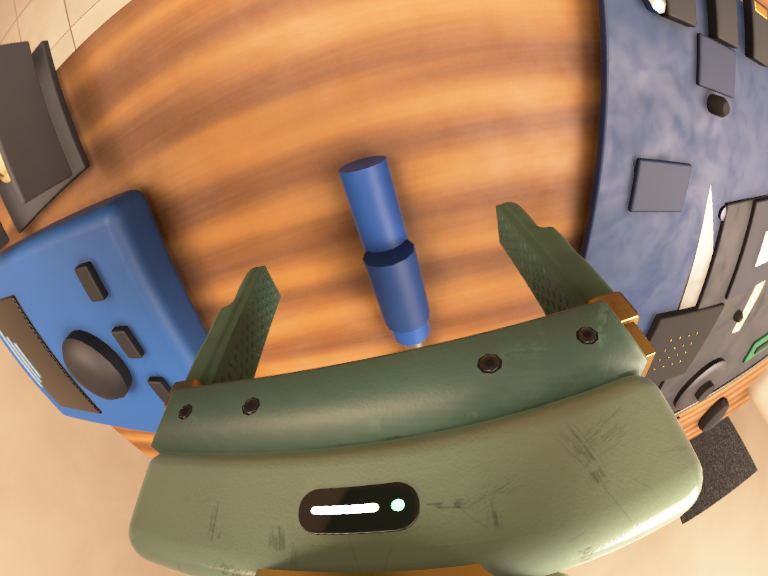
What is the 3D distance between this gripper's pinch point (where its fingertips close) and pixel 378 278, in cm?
3.4

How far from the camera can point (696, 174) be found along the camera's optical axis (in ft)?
0.53

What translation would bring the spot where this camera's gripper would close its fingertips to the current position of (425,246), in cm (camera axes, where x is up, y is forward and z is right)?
(1.1, 7.0, 3.0)

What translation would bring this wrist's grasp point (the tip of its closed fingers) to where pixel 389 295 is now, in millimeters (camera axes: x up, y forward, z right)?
(-21, 37, 5)

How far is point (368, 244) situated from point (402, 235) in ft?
0.07

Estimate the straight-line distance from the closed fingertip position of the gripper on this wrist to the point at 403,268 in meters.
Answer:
0.03

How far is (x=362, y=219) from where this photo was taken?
0.18 m

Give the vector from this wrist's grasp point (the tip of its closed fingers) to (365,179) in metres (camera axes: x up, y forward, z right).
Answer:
(0.040, 0.014, -0.008)

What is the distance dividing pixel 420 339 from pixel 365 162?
12.8cm

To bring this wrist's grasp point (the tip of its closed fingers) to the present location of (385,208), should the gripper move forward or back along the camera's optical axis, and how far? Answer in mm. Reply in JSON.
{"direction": "forward", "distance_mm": 26}

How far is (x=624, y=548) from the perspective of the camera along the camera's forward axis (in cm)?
86.3

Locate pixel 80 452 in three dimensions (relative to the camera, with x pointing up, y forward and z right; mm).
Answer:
(-701, 858, -1293)

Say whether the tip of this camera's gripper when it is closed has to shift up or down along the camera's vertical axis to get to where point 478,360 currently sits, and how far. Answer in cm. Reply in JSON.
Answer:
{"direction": "down", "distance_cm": 3.0}

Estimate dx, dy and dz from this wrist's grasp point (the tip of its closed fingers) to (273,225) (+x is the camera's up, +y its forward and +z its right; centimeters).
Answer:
(2.5, 5.7, -7.2)

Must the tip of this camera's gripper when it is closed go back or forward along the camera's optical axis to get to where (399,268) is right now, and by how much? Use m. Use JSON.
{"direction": "forward", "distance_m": 0.027}

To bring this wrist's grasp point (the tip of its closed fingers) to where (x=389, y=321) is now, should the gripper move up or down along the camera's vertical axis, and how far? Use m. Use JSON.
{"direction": "down", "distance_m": 0.037}

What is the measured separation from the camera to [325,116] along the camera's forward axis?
17.0 centimetres

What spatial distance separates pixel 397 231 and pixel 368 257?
0.02 meters

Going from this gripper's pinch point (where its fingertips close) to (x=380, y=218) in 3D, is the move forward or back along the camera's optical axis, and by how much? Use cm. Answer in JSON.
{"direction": "forward", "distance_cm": 2.8}

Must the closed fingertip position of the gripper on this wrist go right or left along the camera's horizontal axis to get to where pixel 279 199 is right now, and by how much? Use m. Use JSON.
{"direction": "left", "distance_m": 0.065}
